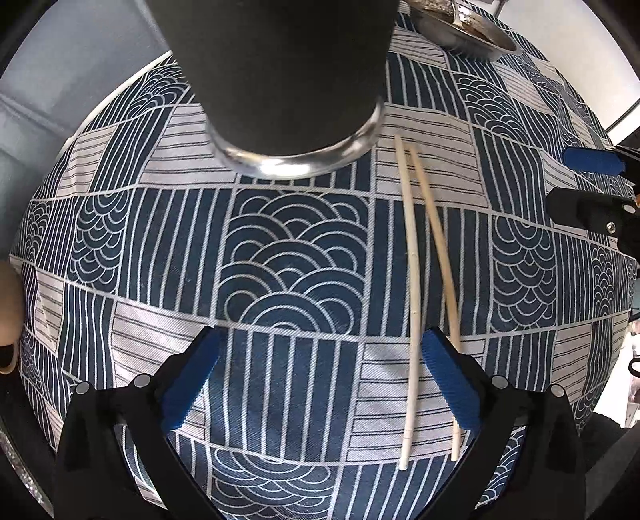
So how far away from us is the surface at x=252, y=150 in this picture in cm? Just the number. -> 11.3
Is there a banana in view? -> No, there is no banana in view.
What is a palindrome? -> A palindrome is a word or phrase that reads the same forwards and backwards.
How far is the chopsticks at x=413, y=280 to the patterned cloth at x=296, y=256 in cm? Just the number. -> 5.8
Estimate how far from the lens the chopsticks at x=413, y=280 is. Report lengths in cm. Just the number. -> 11.3
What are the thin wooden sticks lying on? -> A navy and white patterned cloth
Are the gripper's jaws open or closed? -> Open
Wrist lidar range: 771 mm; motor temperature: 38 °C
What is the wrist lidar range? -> 771 mm
